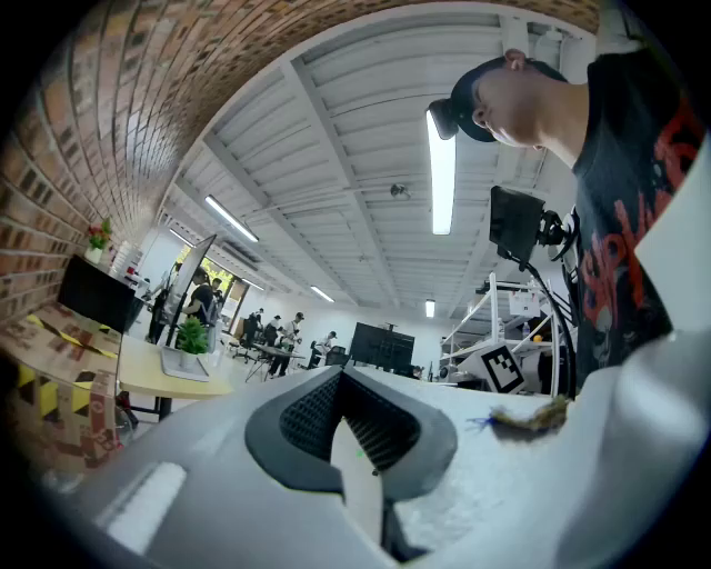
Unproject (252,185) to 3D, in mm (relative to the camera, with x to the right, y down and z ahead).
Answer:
(-1546, -1440, 2032)

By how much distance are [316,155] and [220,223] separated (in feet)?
9.654

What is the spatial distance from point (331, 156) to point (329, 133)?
210 millimetres

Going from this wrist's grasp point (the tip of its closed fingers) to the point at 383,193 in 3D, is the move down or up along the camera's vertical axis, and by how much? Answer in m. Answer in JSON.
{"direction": "up", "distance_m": 1.119}

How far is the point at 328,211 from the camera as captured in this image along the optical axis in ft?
7.782

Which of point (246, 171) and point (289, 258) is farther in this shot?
point (289, 258)

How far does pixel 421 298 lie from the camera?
446.6 cm

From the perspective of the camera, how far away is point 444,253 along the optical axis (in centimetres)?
255.5

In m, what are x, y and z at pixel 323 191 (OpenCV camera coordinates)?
(-0.441, -1.178, 1.993)

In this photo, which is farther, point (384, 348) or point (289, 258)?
point (289, 258)

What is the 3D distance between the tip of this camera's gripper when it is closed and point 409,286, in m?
4.069

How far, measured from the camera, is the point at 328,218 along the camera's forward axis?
2.520 meters

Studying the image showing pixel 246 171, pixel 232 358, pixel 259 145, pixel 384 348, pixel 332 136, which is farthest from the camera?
pixel 232 358

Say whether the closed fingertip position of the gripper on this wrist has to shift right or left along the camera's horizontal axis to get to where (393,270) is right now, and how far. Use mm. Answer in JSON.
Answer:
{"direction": "right", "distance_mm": 749}

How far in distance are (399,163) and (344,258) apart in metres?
2.314

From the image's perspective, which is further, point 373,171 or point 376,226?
point 376,226

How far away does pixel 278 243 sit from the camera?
368.9 cm

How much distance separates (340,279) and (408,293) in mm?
1886

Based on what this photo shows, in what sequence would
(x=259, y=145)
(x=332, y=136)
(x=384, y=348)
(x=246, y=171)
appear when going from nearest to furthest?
(x=332, y=136)
(x=259, y=145)
(x=246, y=171)
(x=384, y=348)

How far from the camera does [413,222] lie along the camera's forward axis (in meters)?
2.155

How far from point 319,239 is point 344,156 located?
1.824 metres

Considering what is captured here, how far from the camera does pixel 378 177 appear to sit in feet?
5.517

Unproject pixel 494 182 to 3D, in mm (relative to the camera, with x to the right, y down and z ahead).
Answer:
(1368, -1003, 1258)

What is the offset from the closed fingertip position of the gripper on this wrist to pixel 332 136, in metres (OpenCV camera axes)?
(-0.242, -1.414, 1.148)

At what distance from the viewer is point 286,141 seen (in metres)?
1.458

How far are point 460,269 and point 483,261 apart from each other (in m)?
0.467

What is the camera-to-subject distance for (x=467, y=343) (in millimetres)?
3291
